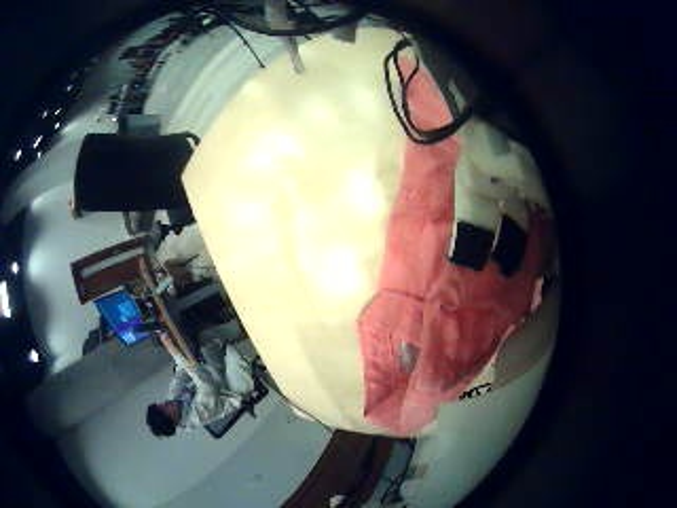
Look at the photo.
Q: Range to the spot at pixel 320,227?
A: The camera is 17.4 cm from the spot at pixel 320,227.
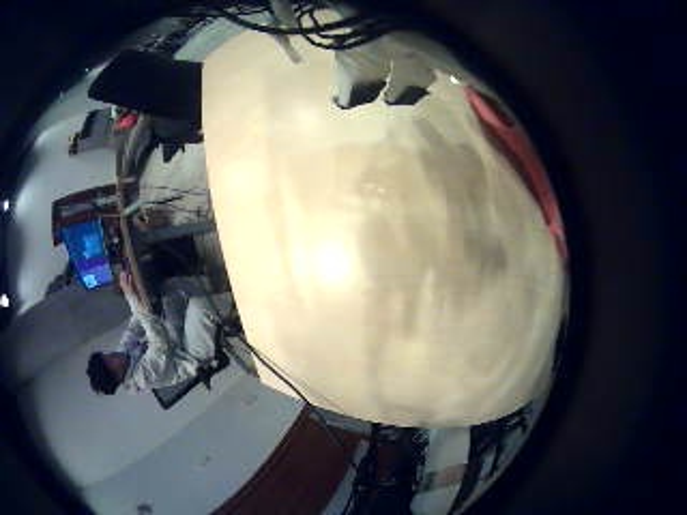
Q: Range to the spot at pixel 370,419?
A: The camera is 19.7 cm from the spot at pixel 370,419.
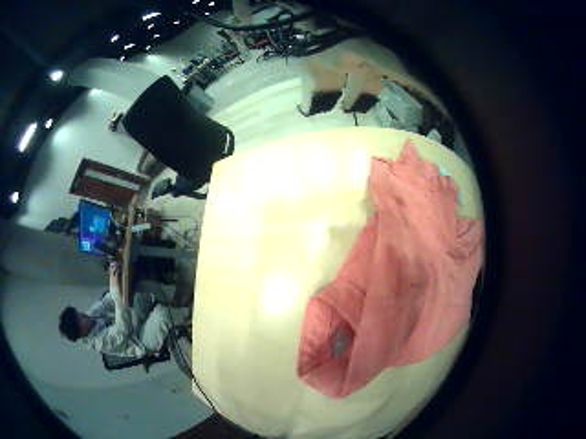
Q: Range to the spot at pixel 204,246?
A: The camera is 33.2 cm from the spot at pixel 204,246.
